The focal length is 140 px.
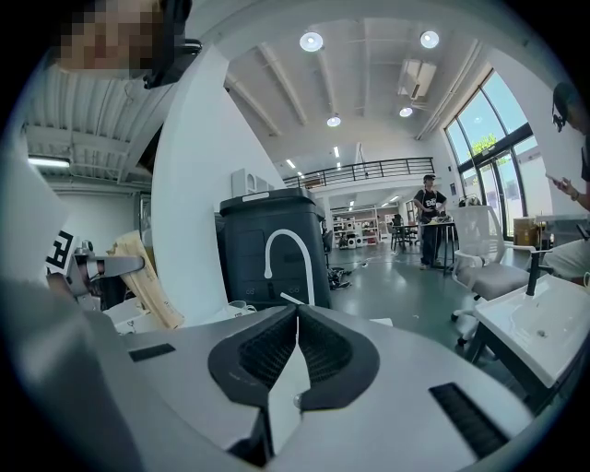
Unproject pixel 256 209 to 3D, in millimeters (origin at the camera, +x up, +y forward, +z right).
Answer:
(133, 652, -200)

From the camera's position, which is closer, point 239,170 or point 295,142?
point 239,170

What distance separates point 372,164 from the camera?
185.70 inches

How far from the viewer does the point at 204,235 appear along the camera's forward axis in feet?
1.909

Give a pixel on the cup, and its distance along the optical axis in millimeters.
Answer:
[238,309], 436 millimeters

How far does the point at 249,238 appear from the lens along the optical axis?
667 millimetres

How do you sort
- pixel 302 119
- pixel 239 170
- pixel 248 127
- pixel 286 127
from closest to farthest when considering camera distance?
pixel 239 170
pixel 248 127
pixel 302 119
pixel 286 127

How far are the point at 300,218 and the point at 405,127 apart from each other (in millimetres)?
6792

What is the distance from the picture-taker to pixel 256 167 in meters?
2.536

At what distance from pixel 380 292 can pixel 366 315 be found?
53.8 cm

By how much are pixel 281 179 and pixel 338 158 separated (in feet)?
10.630

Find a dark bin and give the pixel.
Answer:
[276,243]

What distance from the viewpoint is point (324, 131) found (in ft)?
15.934

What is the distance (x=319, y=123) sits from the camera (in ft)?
15.720

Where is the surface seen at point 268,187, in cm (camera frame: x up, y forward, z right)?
(94.7, 253.9, -55.9)

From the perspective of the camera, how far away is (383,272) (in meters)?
2.194

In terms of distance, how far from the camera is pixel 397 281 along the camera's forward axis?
1.734m

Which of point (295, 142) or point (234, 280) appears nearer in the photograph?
point (234, 280)

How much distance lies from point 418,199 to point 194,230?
9.656 feet

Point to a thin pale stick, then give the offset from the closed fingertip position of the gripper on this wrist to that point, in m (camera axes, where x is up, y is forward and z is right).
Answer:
[290, 298], offset (-0.128, 0.287, -0.014)
